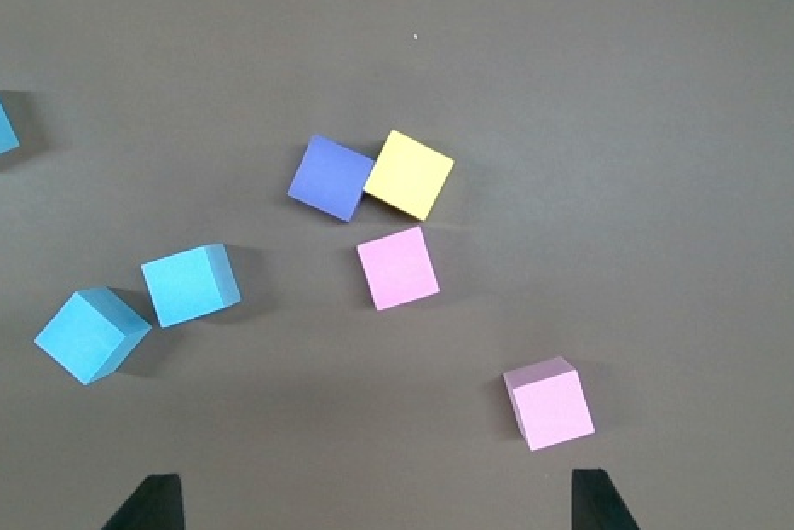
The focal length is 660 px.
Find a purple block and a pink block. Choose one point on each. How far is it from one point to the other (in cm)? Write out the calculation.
Purple block: pixel (333, 172), depth ≈ 58.3 cm
Pink block: pixel (544, 389), depth ≈ 58.8 cm
Gap in the image plane ≈ 26.9 cm
Depth gap = 58.8 - 58.3 = 0.5 cm
Distance = sqrt(gap in the image plane^2 + depth gap^2) = sqrt(26.9^2 + 0.5^2) = 26.9 cm
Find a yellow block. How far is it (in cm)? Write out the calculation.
Position in the image: (408, 176)
Opposite edges: (377, 159), (438, 190)
Span in the image = sqrt((438 - 377)^2 + (190 - 159)^2) = 68 px
Real span ≈ 6.0 cm
Depth = focal length * real span / span in the image = 660 * 6.0 / 68 = 58.2 cm
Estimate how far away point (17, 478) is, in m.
0.647
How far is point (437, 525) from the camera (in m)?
0.653
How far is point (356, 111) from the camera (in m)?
0.641
